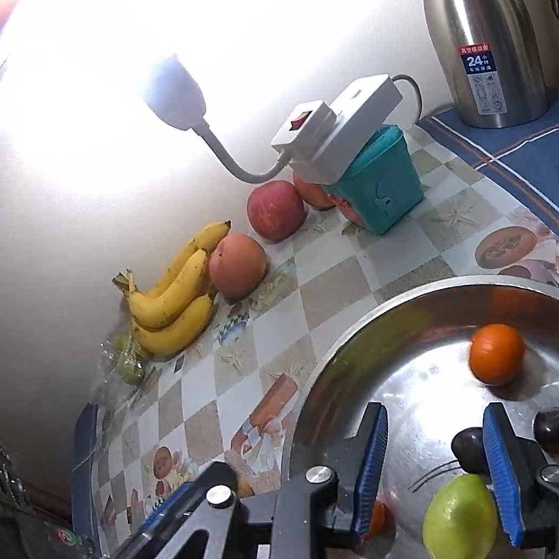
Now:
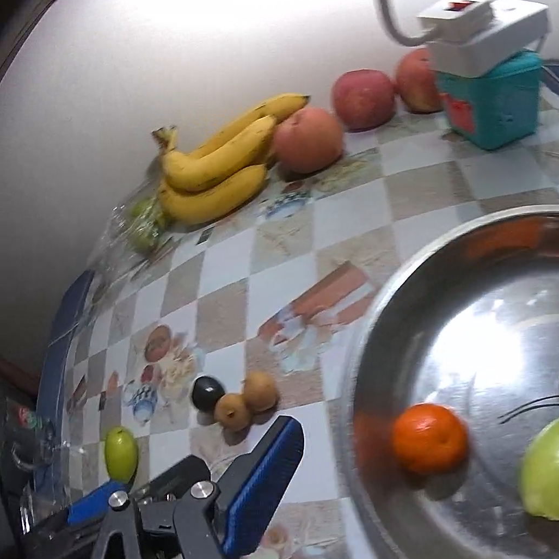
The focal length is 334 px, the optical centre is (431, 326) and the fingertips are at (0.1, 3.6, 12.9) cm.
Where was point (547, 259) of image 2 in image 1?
[435, 335]
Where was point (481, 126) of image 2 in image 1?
[366, 216]
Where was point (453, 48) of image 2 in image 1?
[306, 164]
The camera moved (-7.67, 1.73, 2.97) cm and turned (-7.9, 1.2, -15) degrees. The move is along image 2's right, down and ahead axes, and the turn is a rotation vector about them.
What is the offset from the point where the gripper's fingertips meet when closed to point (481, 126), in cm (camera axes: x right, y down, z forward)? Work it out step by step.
Same point in image 1: (366, 216)
Lens distortion: too large to triangulate
Depth by eye ~ 24.8 cm
Right of the camera ~ 4.3 cm
Down from the camera ~ -17.2 cm
From the fingertips = (right, down, depth) - fingertips = (4.3, -17.2, 24.8) - (0.1, 3.6, 12.9) = (4.2, -20.8, 11.9) cm
Between the fingers? no
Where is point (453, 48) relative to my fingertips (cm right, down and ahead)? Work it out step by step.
Same point in image 1: (306, 164)
Lens distortion: too large to triangulate
Depth by eye ~ 17.2 cm
Right of the camera ~ 1.5 cm
Down from the camera ~ -19.4 cm
From the fingertips = (right, down, depth) - fingertips = (1.5, -19.4, 17.2) - (0.1, 3.6, 12.9) = (1.4, -23.0, 4.3) cm
Between the fingers? no
